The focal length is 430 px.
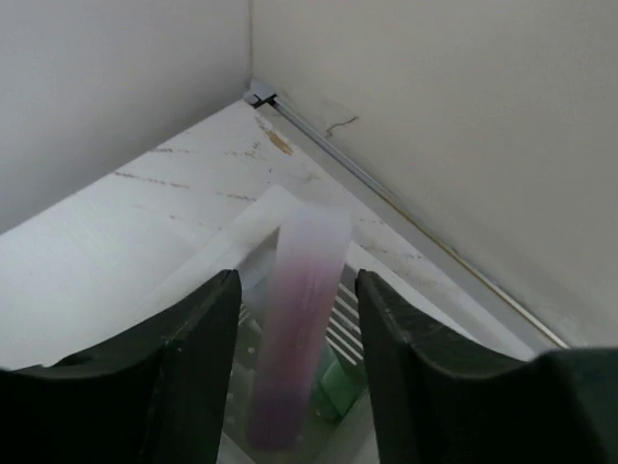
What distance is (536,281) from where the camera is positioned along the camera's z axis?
30.8cm

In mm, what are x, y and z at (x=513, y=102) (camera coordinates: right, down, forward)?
(119, -75, 245)

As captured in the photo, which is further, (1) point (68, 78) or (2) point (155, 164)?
(2) point (155, 164)

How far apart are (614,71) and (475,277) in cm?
17.7

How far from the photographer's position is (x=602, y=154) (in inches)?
8.88

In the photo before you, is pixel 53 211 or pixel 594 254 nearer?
pixel 594 254

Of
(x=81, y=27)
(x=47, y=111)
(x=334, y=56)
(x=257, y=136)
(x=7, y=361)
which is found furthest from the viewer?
(x=257, y=136)

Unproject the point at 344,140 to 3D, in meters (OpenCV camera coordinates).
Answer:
(0.031, -0.081, 0.378)

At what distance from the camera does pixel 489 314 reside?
309 mm

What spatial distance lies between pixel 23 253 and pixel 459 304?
0.300 metres

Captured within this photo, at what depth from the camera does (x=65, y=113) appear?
30.5 centimetres

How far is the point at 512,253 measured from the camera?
311 mm

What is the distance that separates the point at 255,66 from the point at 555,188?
0.286 metres

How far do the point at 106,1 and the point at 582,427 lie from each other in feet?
1.080

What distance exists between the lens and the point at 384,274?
0.167 meters

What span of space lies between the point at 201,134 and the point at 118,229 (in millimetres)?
105

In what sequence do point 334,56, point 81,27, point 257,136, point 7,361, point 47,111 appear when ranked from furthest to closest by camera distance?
point 257,136
point 334,56
point 47,111
point 81,27
point 7,361

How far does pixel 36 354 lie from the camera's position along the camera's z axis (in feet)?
0.822

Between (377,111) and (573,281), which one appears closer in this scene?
(573,281)

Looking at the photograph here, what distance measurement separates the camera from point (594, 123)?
8.63 inches

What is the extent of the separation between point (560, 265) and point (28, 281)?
348 millimetres

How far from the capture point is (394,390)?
82 millimetres

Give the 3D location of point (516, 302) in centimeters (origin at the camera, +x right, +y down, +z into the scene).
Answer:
(16.3, 5.5, 33.2)
